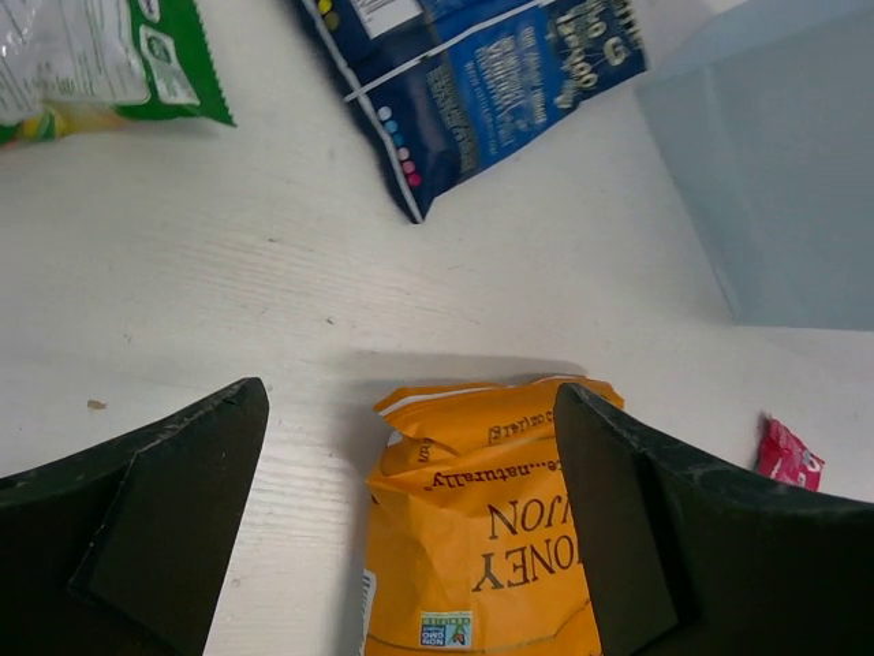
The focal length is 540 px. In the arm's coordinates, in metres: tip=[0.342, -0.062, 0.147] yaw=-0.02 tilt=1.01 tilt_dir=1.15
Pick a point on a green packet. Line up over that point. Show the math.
Green packet: pixel (86, 64)
Going straight down, the gripper lands at: (281, 370)
Gap right in the image ≈ -0.079 m
Gap up in the image ≈ 0.110 m
Image right, in the arm's axes = (cos(yaw), sin(yaw)) = (cos(-0.02), sin(-0.02)) = (1.000, -0.020)
Image up, in the arm's axes = (-sin(yaw), cos(yaw)) = (0.020, 1.000)
Move = gap right × image right + gap up × image up = -0.079 × (1.000, -0.020) + 0.110 × (0.020, 1.000) = (-0.077, 0.112) m
Goal = tip + move = (0.342, -0.062) + (-0.077, 0.112) = (0.265, 0.050) m
Length of the move = √((-0.077)² + 0.112²) = 0.136 m
Lined up before the move (within 0.02 m)? 0.136 ≥ 0.02, so no
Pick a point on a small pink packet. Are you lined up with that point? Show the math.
Small pink packet: pixel (787, 461)
Going straight down, the gripper lands at: (281, 370)
Gap right in the image ≈ 0.420 m
Gap up in the image ≈ -0.089 m
Image right, in the arm's axes = (cos(yaw), sin(yaw)) = (cos(-0.02), sin(-0.02)) = (1.000, -0.020)
Image up, in the arm's axes = (-sin(yaw), cos(yaw)) = (0.020, 1.000)
Move = gap right × image right + gap up × image up = 0.420 × (1.000, -0.020) + (-0.089) × (0.020, 1.000) = (0.418, -0.097) m
Goal = tip + move = (0.342, -0.062) + (0.418, -0.097) = (0.760, -0.159) m
Length of the move = √(0.418² + (-0.097)²) = 0.429 m
Lined up (within 0.02 m)? 0.429 ≥ 0.02, so no
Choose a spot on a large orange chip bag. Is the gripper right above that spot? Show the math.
Large orange chip bag: pixel (474, 570)
Going straight down, the gripper lands at: (281, 370)
Gap right in the image ≈ 0.076 m
Gap up in the image ≈ -0.094 m
Image right, in the arm's axes = (cos(yaw), sin(yaw)) = (cos(-0.02), sin(-0.02)) = (1.000, -0.020)
Image up, in the arm's axes = (-sin(yaw), cos(yaw)) = (0.020, 1.000)
Move = gap right × image right + gap up × image up = 0.076 × (1.000, -0.020) + (-0.094) × (0.020, 1.000) = (0.074, -0.096) m
Goal = tip + move = (0.342, -0.062) + (0.074, -0.096) = (0.416, -0.158) m
Length of the move = √(0.074² + (-0.096)²) = 0.121 m
Lined up (within 0.02 m)? 0.121 ≥ 0.02, so no
